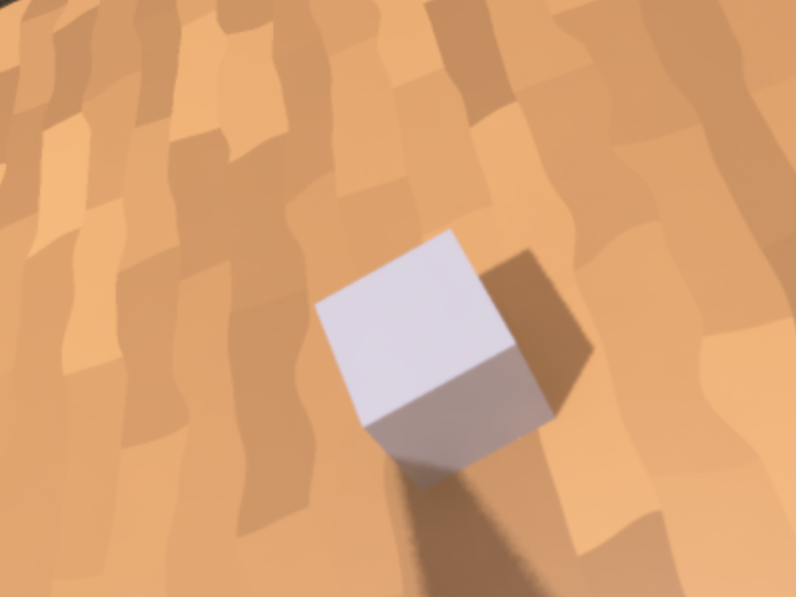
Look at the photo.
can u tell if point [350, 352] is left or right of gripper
Left
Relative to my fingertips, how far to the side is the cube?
0.3 centimeters right
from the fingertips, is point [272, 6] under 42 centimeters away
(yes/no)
Yes
